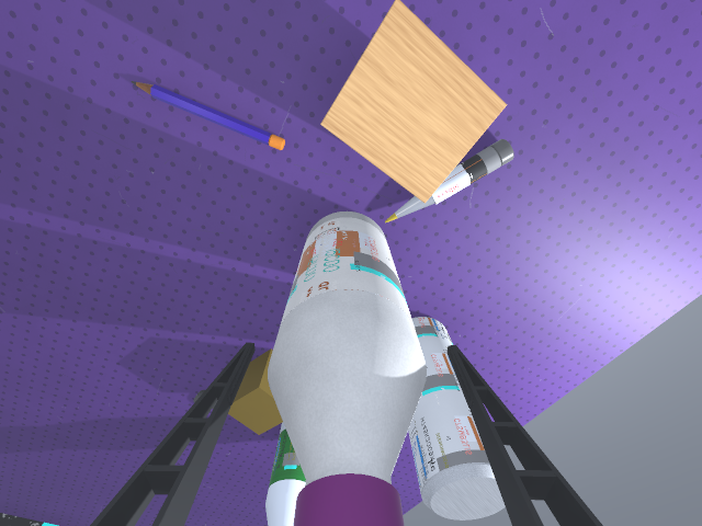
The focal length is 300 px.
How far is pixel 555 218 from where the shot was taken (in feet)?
0.76

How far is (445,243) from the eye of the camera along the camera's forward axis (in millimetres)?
240

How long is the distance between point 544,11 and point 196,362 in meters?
0.38

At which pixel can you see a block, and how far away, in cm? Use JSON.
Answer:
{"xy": [411, 104], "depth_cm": 12.2}

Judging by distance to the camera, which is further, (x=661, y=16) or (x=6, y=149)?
(x=6, y=149)

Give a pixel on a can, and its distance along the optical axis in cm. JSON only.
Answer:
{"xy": [449, 437], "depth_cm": 17.0}

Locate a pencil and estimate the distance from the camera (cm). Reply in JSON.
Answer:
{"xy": [212, 115], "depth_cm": 18.9}

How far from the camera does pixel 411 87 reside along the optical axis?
0.12 metres

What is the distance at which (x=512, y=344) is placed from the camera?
0.29 metres

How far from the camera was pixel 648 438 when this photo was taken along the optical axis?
1812 millimetres

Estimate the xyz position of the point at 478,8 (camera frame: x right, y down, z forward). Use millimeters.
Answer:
(74, -148, 173)

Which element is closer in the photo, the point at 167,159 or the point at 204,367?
the point at 167,159

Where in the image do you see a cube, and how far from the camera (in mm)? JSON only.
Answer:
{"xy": [256, 398], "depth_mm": 253}

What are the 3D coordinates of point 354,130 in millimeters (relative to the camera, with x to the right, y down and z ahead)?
(2, -56, 126)

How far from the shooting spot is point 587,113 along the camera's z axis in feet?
0.65

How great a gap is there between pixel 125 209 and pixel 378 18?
21.8 cm

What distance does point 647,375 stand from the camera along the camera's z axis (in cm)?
156.1

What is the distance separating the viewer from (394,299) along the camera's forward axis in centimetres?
13.3

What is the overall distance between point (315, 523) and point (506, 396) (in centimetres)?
31.9

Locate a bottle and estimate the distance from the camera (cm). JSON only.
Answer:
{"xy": [347, 374], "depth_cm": 9.8}

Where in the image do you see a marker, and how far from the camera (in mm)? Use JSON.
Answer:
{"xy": [463, 176], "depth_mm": 201}

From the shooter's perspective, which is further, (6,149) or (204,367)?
(204,367)

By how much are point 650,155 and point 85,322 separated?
47.7 cm
